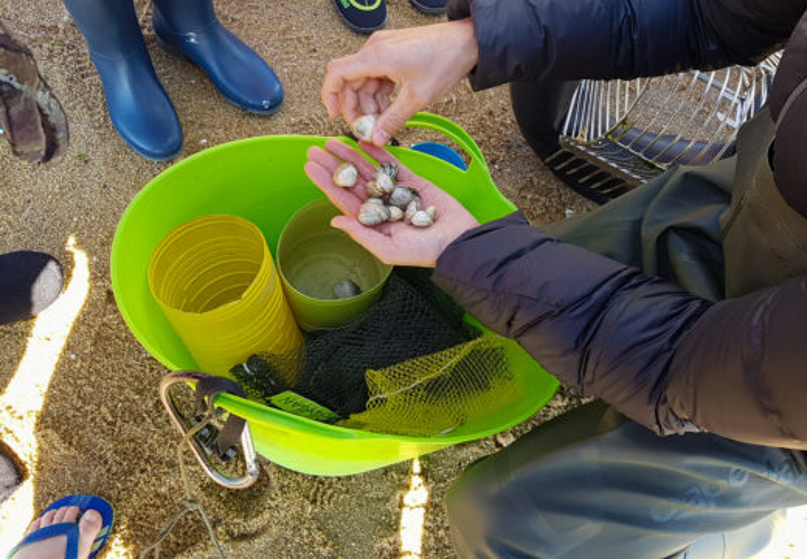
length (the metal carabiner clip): 119 millimeters.
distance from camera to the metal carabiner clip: 799 millimeters.
